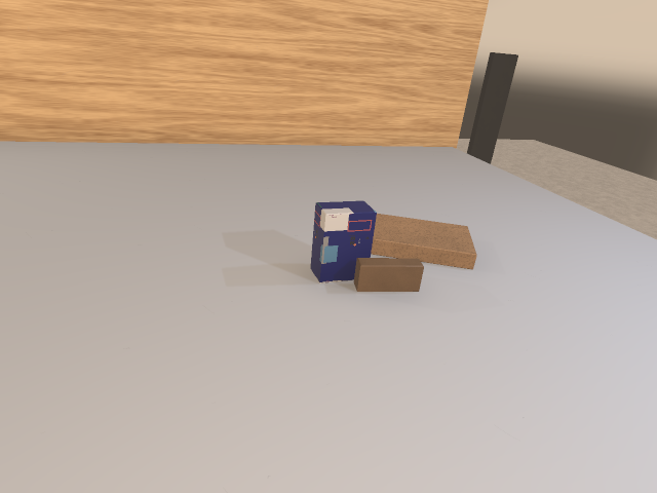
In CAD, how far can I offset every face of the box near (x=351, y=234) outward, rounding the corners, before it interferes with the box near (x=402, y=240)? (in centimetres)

3.1 cm

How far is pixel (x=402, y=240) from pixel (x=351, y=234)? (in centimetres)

9.3 cm

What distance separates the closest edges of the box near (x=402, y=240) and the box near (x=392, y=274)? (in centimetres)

4.8 cm

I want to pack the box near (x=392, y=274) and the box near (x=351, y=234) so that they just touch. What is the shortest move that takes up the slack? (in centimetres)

0.5 cm

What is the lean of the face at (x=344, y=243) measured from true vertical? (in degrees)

0°

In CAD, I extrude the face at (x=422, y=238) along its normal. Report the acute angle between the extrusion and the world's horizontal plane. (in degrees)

90°

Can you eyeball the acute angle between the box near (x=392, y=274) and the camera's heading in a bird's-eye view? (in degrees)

79°

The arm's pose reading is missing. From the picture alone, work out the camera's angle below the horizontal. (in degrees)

26°

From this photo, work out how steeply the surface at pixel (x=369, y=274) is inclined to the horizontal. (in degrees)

90°

